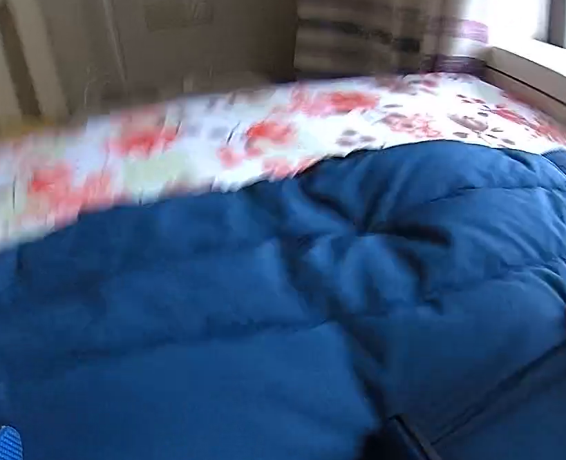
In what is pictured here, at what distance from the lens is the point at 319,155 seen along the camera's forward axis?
1.131 ft

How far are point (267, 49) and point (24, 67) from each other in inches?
25.68

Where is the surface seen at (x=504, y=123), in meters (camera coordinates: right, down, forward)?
(0.272, -0.137, 0.460)

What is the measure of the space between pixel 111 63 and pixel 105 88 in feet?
0.227

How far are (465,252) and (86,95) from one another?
43.30 inches

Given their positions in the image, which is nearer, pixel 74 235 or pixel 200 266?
pixel 200 266

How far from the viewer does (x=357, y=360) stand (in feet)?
0.426

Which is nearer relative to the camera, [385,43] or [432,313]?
[432,313]

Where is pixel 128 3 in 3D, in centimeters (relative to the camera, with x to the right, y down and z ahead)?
(-35.8, -60.4, 94.5)

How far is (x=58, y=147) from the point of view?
1.251 ft

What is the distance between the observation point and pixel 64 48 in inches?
36.78

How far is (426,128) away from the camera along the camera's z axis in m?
0.417

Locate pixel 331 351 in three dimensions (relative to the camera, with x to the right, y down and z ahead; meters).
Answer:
(0.016, 0.038, 0.131)

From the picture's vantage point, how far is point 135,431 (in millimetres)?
101

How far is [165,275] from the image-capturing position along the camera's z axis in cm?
14.8

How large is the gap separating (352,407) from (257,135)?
295 mm

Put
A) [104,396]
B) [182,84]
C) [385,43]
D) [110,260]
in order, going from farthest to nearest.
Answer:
1. [182,84]
2. [385,43]
3. [110,260]
4. [104,396]

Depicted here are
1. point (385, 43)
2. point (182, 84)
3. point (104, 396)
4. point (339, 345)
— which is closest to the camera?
point (104, 396)

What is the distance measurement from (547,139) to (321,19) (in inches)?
23.04

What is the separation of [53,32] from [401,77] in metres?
0.856

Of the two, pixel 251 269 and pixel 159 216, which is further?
pixel 159 216

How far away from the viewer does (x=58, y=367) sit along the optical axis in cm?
11.8

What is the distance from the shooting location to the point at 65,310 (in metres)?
0.137
